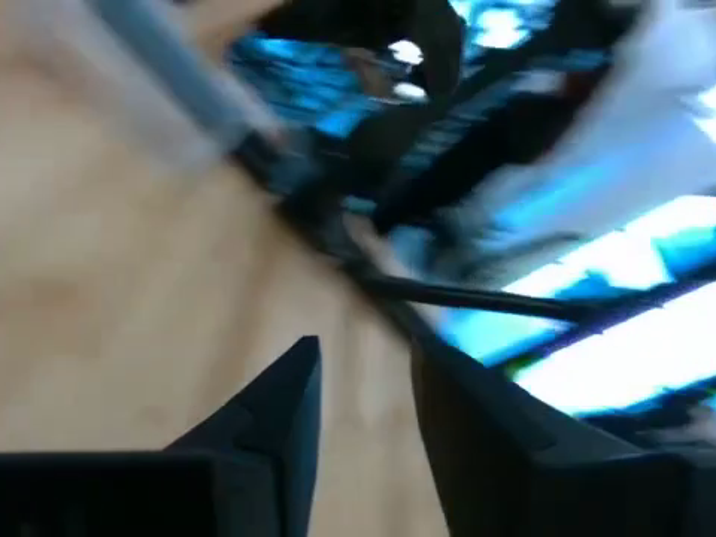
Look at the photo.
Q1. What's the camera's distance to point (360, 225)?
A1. 68.7 cm.

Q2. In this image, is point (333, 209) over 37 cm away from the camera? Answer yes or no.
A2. Yes.

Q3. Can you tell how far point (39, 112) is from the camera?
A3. 32.8 cm.

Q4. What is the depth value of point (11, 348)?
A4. 23.3 cm.

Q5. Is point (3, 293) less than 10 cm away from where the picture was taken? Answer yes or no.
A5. No.

